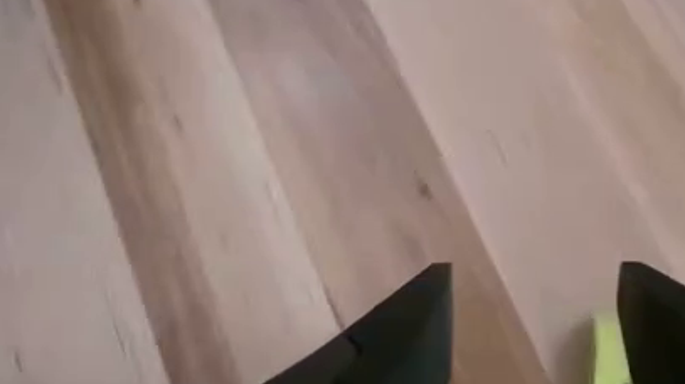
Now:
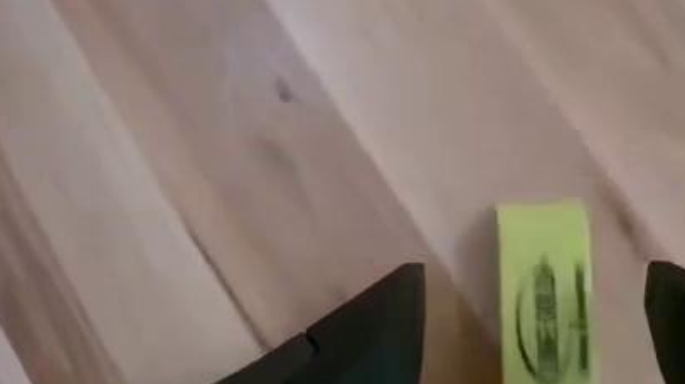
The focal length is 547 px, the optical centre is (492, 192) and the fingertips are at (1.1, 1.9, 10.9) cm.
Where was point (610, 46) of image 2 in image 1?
out of view
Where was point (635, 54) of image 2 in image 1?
out of view
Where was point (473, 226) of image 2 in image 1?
[571, 333]
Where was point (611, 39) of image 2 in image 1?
out of view
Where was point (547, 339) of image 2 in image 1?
out of view
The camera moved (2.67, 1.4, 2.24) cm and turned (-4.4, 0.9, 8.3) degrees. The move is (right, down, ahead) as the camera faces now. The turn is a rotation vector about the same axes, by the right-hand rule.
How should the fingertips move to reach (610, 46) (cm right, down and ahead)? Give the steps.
Match in image 1: out of view, so can't triangulate
Estimated depth ≈ 13.3 cm
Right of the camera = (x − centre x) × depth / focal length = (610 − 492) × 13.3 / 547 = 2.9 cm
Down from the camera = (y − centre y) × depth / focal length = (46 − 192) × 13.3 / 547 = -3.5 cm
From the fingertips = (right, down, depth) − fingertips = (2.9, -3.5, 13.3) − (1.1, 1.9, 10.9) = (1.8, -5.4, 2.4) cm
Would closing now pinch that exact spot? no
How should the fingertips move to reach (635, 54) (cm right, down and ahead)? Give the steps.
Match in image 1: out of view, so can't triangulate
Estimated depth ≈ 13.3 cm
Right of the camera = (x − centre x) × depth / focal length = (635 − 492) × 13.3 / 547 = 3.5 cm
Down from the camera = (y − centre y) × depth / focal length = (54 − 192) × 13.3 / 547 = -3.4 cm
From the fingertips = (right, down, depth) − fingertips = (3.5, -3.4, 13.3) − (1.1, 1.9, 10.9) = (2.4, -5.3, 2.4) cm
Would closing now pinch that exact spot? no
